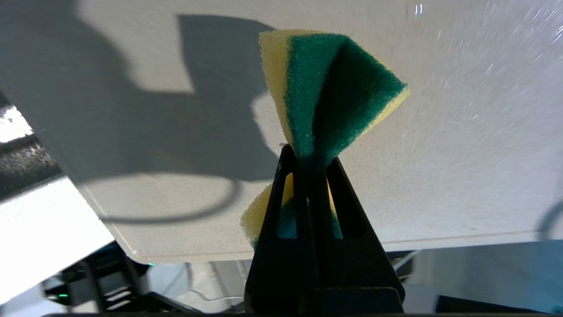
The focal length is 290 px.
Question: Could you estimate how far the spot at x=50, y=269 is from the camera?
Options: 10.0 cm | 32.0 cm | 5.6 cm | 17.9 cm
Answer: 32.0 cm

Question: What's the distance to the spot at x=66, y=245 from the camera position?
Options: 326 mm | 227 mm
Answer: 326 mm

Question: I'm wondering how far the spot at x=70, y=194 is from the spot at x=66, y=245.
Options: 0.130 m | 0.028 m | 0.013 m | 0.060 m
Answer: 0.060 m

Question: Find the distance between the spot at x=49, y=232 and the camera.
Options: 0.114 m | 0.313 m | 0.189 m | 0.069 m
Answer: 0.313 m

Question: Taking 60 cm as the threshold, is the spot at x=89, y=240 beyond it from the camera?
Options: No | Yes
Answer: No

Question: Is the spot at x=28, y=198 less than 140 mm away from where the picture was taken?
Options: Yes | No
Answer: No

